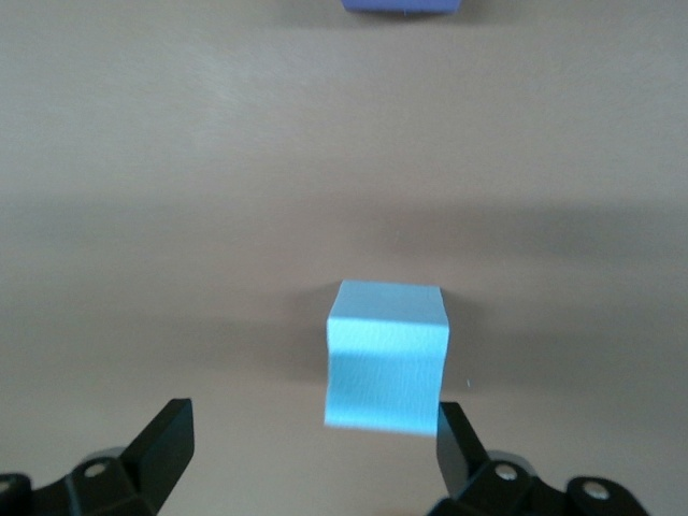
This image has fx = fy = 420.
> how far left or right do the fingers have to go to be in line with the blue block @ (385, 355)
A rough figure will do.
0.03 metres right
